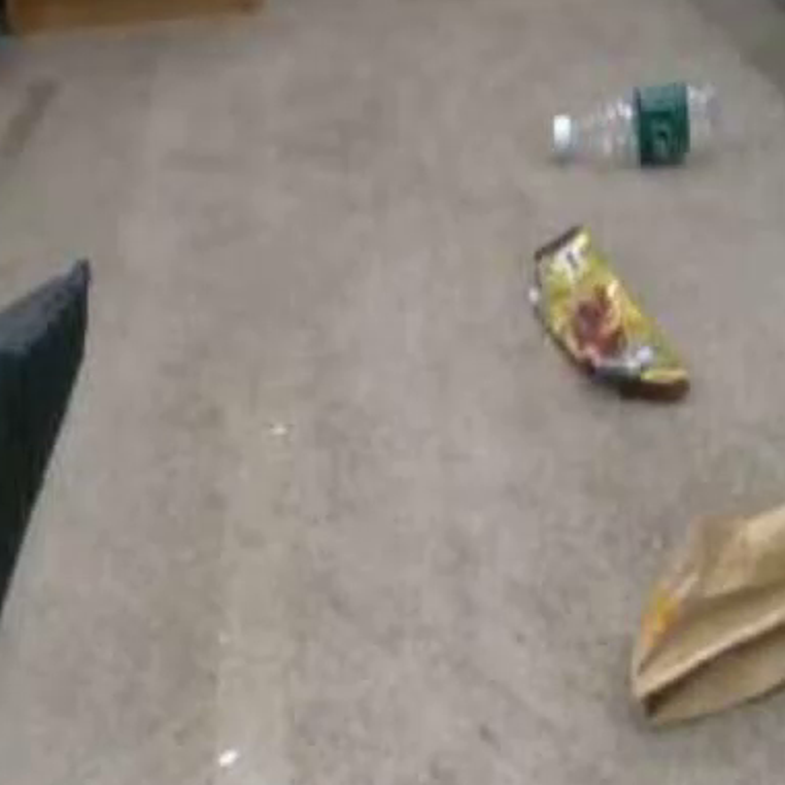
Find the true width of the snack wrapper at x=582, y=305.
0.076 m
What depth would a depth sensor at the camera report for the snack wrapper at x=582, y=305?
0.899 m
